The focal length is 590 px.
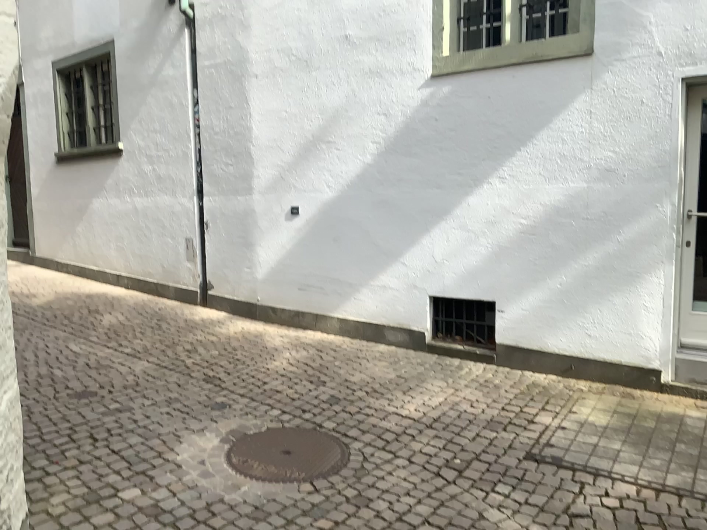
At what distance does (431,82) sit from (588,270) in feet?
6.55

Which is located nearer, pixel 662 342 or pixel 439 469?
pixel 439 469

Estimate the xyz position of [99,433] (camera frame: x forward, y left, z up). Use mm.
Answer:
(3729, 1573, -1066)

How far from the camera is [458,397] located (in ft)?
14.4

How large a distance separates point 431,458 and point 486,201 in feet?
7.09

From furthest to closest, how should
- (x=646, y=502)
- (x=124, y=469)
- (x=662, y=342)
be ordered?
(x=662, y=342)
(x=124, y=469)
(x=646, y=502)

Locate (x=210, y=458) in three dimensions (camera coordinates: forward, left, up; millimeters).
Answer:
(3492, 817, -1145)

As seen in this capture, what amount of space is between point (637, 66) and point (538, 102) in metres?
0.70

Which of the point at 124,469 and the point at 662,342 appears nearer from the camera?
the point at 124,469

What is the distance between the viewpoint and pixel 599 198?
425 cm

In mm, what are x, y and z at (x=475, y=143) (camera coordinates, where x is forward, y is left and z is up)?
(4770, -1032, 987)

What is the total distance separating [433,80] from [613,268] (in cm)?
208

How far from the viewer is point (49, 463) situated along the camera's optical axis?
329cm

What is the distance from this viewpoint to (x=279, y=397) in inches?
178

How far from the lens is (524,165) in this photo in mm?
4543

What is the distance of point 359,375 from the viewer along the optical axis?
16.2 ft

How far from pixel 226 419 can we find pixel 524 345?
236 centimetres

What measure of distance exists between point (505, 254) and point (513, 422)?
138 centimetres

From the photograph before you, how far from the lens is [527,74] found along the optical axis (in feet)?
14.7

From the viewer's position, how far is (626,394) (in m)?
4.19

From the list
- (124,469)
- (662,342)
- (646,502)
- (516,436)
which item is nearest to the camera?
(646,502)

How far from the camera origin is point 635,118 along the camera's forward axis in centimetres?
406
